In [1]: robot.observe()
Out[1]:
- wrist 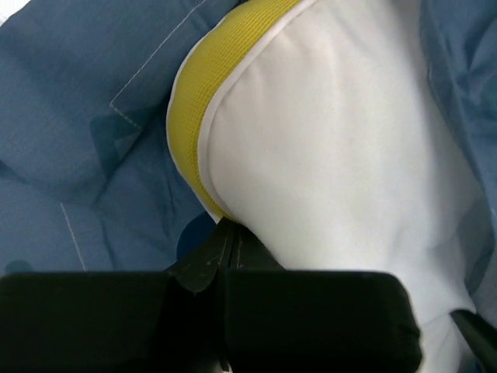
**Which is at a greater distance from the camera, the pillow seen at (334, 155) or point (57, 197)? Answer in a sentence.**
Of the pillow seen at (334, 155) and point (57, 197), the one farther from the camera is point (57, 197).

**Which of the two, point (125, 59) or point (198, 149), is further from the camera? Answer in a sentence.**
Of point (125, 59) and point (198, 149), the one farther from the camera is point (125, 59).

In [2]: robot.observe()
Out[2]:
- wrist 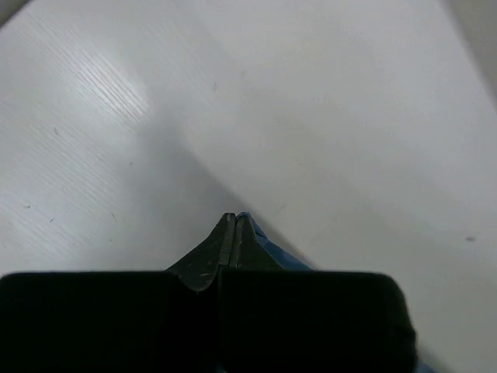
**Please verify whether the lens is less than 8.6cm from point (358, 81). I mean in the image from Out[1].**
no

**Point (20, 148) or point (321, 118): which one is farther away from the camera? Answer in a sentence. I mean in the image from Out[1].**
Looking at point (20, 148) and point (321, 118), the one further back is point (20, 148).

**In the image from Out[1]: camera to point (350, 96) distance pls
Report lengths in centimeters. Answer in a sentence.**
In camera coordinates, point (350, 96) has a depth of 11.4cm.

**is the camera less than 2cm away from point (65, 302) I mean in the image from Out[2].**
no

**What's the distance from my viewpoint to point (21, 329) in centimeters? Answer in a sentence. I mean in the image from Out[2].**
The range from the camera to point (21, 329) is 3.1cm.

